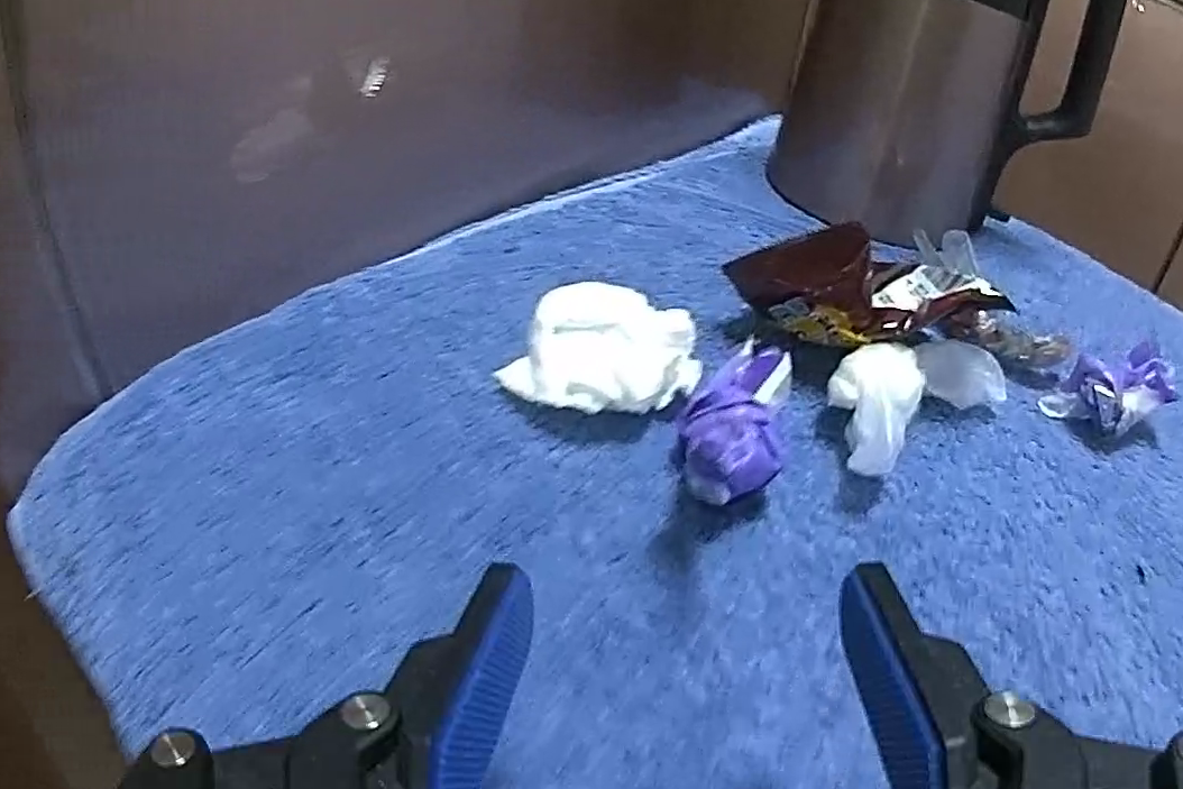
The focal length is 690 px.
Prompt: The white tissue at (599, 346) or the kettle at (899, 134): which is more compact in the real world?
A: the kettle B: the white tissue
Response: B

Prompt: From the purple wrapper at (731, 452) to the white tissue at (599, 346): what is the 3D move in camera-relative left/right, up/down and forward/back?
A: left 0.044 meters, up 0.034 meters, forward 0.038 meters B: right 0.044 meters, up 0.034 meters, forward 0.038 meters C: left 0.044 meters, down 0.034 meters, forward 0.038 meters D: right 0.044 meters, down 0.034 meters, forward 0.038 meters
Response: A

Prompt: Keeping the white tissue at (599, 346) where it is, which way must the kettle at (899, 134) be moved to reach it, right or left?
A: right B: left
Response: B

